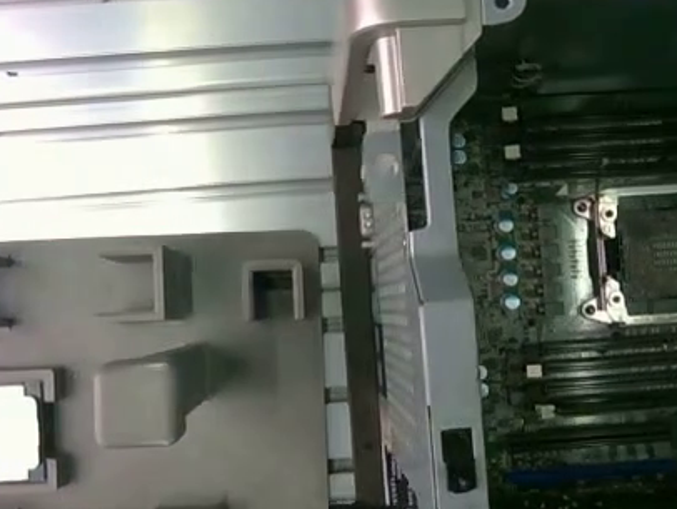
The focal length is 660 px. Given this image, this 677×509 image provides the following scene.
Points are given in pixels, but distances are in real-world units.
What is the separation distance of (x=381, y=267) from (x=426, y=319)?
10.4 cm

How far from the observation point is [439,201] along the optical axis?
8.84 inches

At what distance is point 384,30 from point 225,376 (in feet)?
0.705

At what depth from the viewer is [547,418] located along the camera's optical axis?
0.343 metres

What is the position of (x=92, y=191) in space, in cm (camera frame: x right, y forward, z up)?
(-13.9, 37.1, 3.6)

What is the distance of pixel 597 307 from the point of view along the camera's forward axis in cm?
36.0

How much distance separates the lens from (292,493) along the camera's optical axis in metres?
0.358

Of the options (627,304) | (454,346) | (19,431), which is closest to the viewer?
(454,346)

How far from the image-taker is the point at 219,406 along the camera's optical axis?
0.359 metres

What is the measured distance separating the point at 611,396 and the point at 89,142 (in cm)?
32.2

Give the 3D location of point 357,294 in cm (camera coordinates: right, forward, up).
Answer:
(1.0, 35.8, -2.2)

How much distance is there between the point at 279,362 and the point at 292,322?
2.3 centimetres

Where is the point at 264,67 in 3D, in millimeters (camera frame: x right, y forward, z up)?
(-43, 381, 107)

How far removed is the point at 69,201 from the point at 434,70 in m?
0.241

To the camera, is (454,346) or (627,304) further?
(627,304)

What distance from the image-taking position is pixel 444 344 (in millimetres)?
205

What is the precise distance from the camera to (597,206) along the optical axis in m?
0.364

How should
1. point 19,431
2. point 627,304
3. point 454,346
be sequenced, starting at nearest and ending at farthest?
1. point 454,346
2. point 19,431
3. point 627,304

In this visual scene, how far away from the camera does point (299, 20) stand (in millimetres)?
383

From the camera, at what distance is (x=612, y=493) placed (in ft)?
1.034

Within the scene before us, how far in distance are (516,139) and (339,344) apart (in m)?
0.147

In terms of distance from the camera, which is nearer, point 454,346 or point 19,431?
point 454,346
